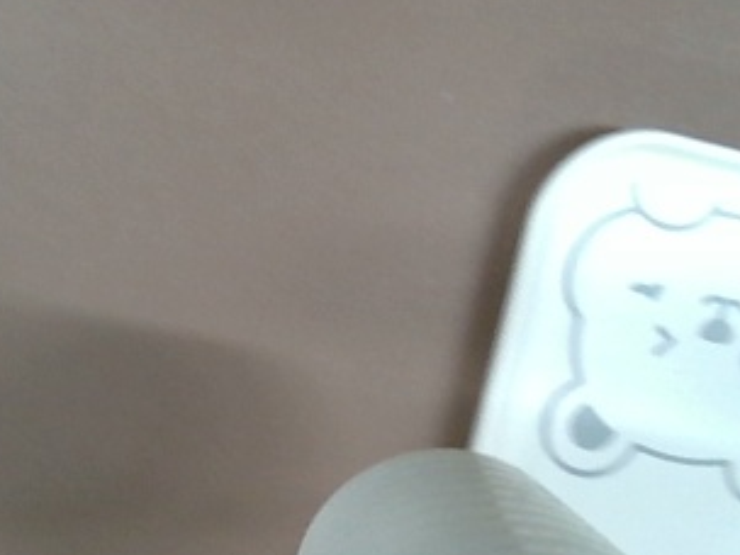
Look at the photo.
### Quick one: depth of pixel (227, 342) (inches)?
11 inches

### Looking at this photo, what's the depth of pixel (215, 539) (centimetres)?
27 centimetres

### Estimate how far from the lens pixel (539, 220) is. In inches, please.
11 inches

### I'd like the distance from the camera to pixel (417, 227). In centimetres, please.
27 centimetres

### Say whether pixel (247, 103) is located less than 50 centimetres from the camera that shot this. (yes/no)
yes

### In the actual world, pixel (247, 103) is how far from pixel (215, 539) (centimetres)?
13 centimetres

